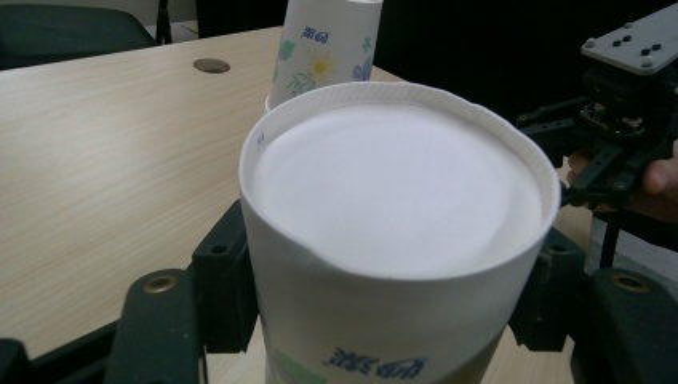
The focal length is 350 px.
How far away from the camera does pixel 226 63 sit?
503 millimetres

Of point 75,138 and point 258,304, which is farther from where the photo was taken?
point 75,138

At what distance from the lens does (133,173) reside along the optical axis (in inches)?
11.87

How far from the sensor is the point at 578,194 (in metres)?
0.244

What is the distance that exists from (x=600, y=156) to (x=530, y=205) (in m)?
0.243

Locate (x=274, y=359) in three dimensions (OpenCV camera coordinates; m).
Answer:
(-0.015, 0.038, 0.078)

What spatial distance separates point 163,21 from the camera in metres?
1.028

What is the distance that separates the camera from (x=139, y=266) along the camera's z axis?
9.41 inches

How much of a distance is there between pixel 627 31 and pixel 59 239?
42.0 cm

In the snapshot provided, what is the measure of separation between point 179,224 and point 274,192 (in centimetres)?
23.5

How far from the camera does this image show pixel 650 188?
0.815 ft

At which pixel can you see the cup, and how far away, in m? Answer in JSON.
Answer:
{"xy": [395, 232], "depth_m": 0.063}

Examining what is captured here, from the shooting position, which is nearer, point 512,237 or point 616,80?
point 512,237

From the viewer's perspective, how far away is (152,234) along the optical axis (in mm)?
260

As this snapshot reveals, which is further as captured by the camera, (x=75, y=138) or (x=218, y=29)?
(x=218, y=29)

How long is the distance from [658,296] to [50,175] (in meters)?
0.366

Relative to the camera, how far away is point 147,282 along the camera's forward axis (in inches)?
2.62

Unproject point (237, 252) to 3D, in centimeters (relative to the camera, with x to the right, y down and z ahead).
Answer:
(-2.2, 1.3, 7.4)
